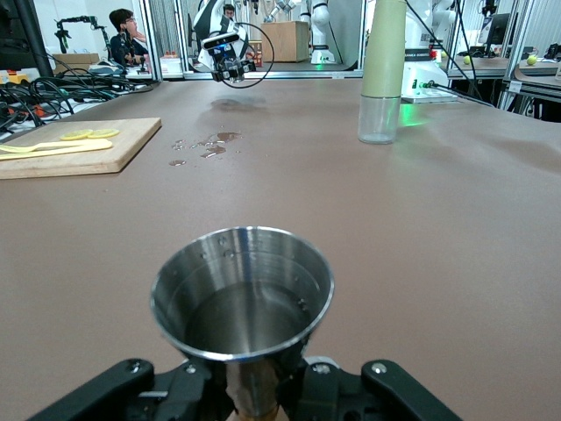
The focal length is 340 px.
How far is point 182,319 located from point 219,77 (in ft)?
3.255

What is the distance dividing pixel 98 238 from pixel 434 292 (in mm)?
316

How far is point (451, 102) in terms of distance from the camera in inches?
40.94

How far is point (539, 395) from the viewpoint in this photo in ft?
0.607

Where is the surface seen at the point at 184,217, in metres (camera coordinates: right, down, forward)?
(-0.110, 0.003, 0.378)

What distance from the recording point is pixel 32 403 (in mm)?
184

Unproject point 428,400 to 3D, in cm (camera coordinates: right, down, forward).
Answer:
(3.6, 4.6, 8.3)

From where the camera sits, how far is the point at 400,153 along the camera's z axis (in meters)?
0.580

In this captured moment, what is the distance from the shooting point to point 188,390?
9.9cm

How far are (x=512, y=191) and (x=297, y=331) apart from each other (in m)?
0.434

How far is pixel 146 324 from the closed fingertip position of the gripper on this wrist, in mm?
112

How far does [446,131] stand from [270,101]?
57.9 cm

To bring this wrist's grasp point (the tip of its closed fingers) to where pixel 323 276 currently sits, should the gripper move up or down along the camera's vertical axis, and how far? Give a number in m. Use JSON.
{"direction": "up", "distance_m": 0.043}

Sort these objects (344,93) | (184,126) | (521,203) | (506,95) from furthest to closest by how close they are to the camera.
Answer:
(506,95), (344,93), (184,126), (521,203)

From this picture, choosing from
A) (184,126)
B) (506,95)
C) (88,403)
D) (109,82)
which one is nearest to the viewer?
(88,403)

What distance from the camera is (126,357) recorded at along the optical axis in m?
0.211

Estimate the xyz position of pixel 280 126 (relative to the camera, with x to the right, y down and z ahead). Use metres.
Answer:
(-0.008, -0.198, 0.770)

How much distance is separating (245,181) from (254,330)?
1.200 ft

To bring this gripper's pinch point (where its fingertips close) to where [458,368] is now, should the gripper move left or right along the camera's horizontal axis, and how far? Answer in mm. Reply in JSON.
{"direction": "right", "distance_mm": 115}

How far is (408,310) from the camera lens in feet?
0.803

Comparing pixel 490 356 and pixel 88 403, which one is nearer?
pixel 88 403

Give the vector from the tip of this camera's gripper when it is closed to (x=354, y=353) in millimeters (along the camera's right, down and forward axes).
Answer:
(55, 25, 47)

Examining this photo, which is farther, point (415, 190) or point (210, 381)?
point (415, 190)

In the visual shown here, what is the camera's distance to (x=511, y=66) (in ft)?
5.653

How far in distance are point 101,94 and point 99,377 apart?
1383 millimetres

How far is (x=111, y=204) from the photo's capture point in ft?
1.350

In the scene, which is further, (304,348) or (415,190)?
(415,190)
